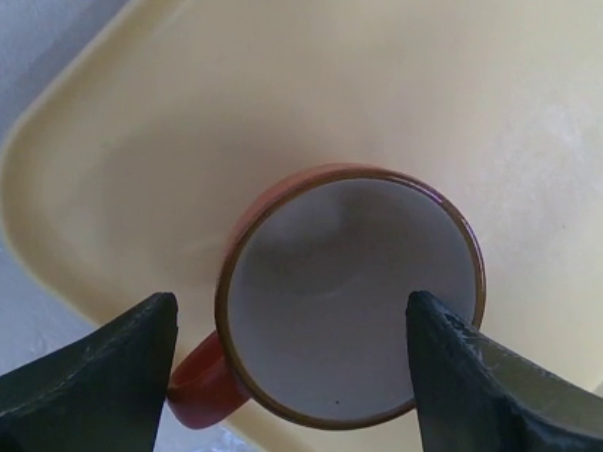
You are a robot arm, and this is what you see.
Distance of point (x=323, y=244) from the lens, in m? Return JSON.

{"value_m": 0.145}

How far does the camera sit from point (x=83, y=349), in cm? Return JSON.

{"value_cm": 10.4}

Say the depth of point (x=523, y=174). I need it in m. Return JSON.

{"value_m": 0.191}

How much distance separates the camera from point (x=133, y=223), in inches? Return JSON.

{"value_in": 6.9}

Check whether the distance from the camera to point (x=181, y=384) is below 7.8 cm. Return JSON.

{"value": false}

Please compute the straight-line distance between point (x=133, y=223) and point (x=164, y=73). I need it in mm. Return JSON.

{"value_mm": 46}

